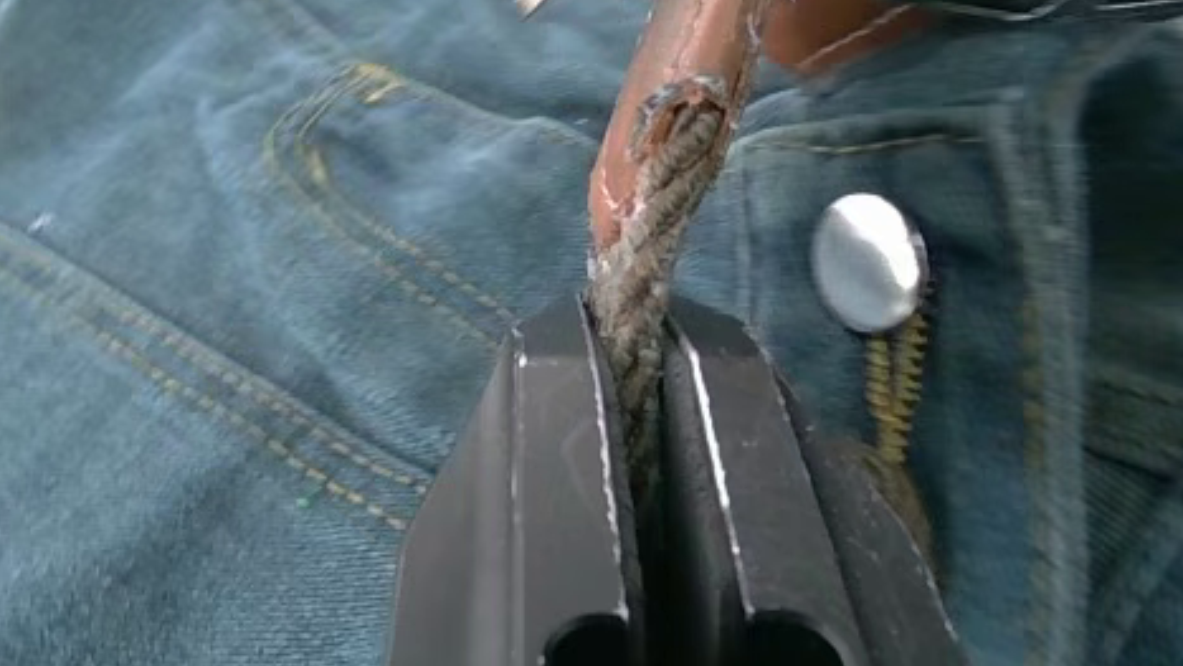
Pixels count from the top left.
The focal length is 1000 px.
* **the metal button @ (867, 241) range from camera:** 13 centimetres
